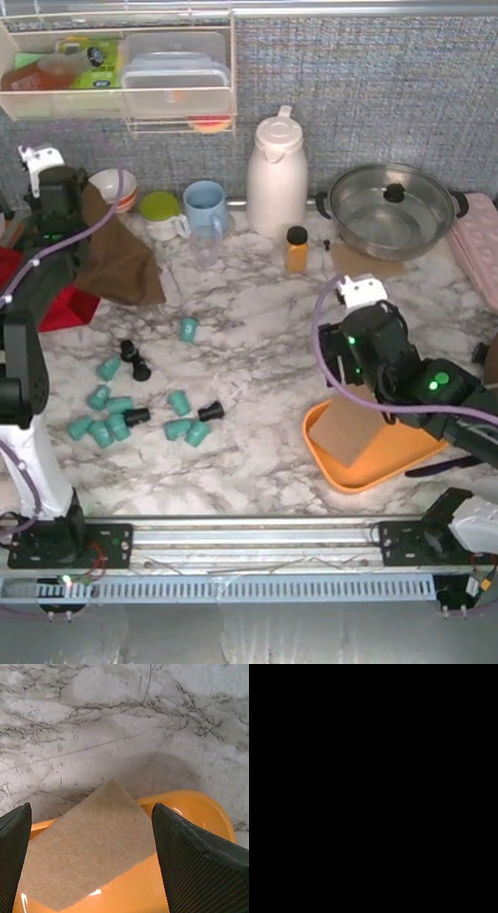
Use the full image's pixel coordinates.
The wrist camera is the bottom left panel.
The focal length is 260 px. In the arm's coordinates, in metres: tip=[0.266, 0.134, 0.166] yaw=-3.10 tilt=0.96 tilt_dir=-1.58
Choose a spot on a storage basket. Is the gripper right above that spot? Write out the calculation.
Storage basket: pixel (199, 809)
Spot straight below the gripper: (84, 808)
Offset right in the picture ≈ 0.119 m
Offset up in the picture ≈ -0.002 m
Picture right, in the arm's axes = (cos(yaw), sin(yaw)) = (cos(-3.10), sin(-3.10)) = (-0.999, -0.042)
Picture up, in the arm's axes = (-sin(yaw), cos(yaw)) = (0.042, -0.999)
Move = offset right × picture right + offset up × picture up = 0.119 × (-0.999, -0.042) + (-0.002) × (0.042, -0.999) = (-0.119, -0.003) m
Goal = tip + move = (0.266, 0.134) + (-0.119, -0.003) = (0.147, 0.131) m
Length of the move = √((-0.119)² + (-0.003)²) = 0.119 m
Lined up (within 0.02 m)? 0.119 ≥ 0.02, so no
